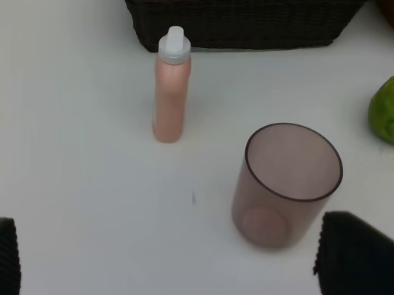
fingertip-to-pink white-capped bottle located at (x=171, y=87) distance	29 cm
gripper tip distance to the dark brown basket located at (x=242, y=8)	41 cm
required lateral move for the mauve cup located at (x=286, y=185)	right
